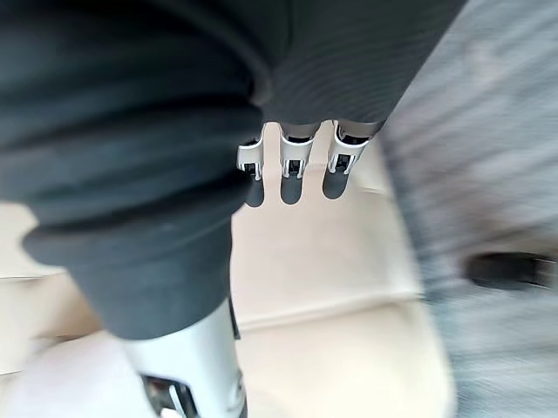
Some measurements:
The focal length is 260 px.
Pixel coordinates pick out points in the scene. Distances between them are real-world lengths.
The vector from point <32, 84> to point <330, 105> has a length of 6.7 cm.
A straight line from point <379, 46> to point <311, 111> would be 2.4 cm long.
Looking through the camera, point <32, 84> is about 3.9 cm away.
